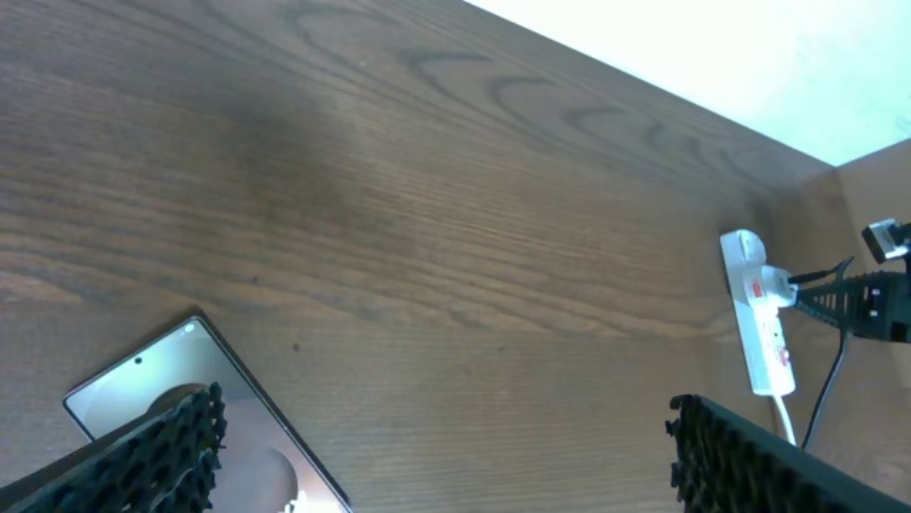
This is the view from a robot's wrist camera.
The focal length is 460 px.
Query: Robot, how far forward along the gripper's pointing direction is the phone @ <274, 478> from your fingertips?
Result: 12.1 cm.
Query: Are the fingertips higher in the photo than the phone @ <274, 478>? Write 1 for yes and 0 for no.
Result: 1.
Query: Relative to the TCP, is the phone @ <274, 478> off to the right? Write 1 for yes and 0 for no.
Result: 0
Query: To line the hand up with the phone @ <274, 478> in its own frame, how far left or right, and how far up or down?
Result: 11.3 cm to the left, 17.2 cm down.
